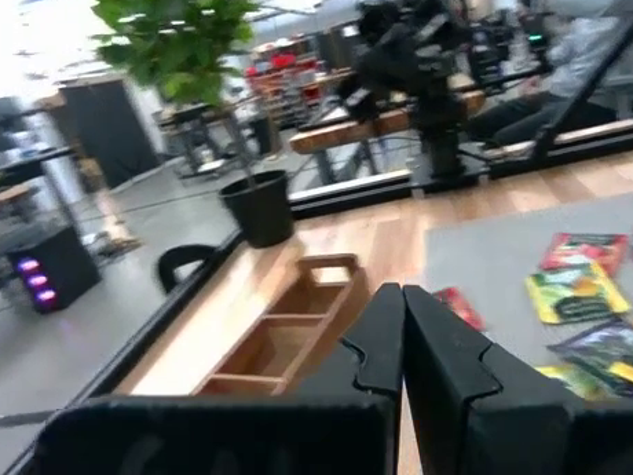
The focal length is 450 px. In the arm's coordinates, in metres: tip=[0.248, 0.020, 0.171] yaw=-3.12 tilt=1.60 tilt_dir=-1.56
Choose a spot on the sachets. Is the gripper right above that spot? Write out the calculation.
Sachets: pixel (613, 344)
Where the gripper would land: below the picture
Offset right in the picture ≈ 0.124 m
Offset up in the picture ≈ 0.169 m
Picture right, in the arm's axes = (cos(yaw), sin(yaw)) = (cos(-3.12), sin(-3.12)) = (-1.000, -0.022)
Picture up, in the arm's axes = (-sin(yaw), cos(yaw)) = (0.022, -1.000)
Move = offset right × picture right + offset up × picture up = 0.124 × (-1.000, -0.022) + 0.169 × (0.022, -1.000) = (-0.120, -0.172) m
Goal = tip + move = (0.248, 0.020) + (-0.120, -0.172) = (0.128, -0.152) m
Distance to move = √((-0.120)² + (-0.172)²) = 0.210 m
Lined up (within 0.02 m)? 0.210 ≥ 0.02, so no
